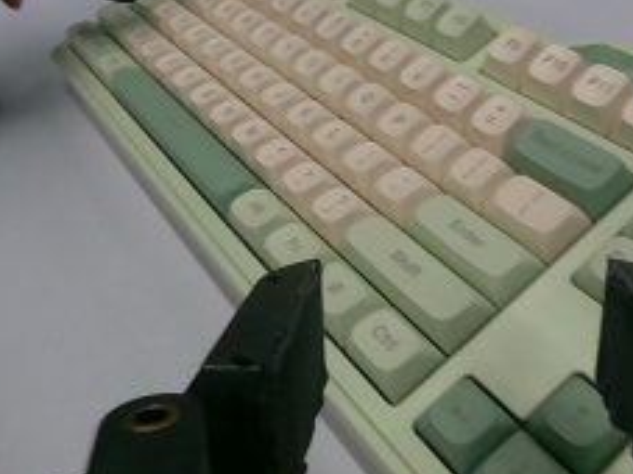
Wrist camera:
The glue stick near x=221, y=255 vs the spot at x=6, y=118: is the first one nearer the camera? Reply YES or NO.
not found
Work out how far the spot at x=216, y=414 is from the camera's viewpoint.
approximately 7.2 cm
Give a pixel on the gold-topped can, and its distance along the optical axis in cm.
not in this picture
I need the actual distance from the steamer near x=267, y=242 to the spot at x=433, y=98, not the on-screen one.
not in view
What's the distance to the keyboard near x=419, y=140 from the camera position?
approximately 19.7 cm
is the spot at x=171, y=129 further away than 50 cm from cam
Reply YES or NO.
NO
